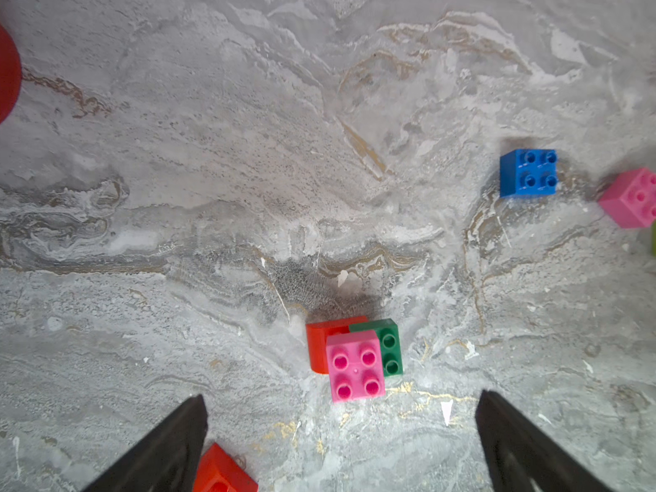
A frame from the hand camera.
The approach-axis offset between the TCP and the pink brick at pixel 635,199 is 5.4 in.
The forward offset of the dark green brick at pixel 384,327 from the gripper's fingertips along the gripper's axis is 3.2 in.
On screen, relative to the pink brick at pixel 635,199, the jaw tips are lower.
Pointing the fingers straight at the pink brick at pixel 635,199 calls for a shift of 8.6 in right and 0.9 in up.
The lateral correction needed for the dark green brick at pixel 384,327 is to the right.
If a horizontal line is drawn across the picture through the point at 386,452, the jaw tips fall above it.
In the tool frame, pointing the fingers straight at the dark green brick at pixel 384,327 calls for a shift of 1.1 in right and 1.6 in down.
